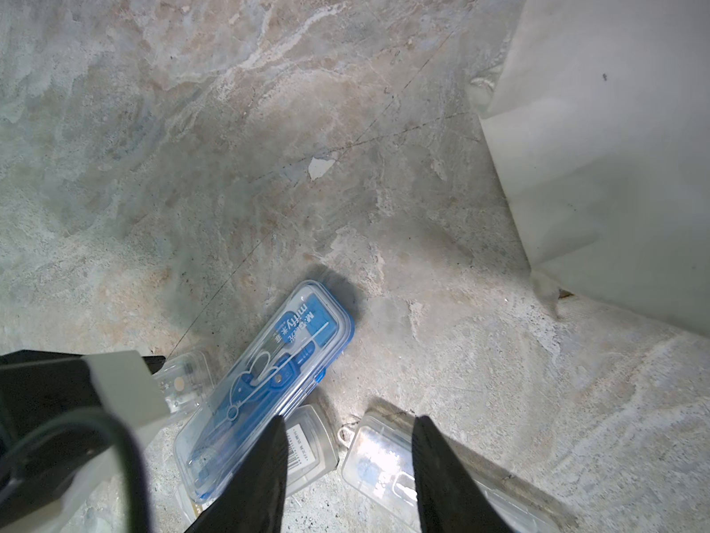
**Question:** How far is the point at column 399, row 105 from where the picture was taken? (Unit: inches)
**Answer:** about 8.1 inches

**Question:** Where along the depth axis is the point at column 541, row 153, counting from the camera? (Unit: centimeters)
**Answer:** about 17.4 centimeters

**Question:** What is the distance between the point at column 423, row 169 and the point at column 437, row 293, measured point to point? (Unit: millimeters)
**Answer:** about 77 millimeters

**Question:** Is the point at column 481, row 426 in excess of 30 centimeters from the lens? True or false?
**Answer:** false

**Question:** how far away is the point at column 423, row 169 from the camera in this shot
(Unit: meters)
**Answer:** about 0.201 meters

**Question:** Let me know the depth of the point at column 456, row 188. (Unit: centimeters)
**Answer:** about 19.5 centimeters

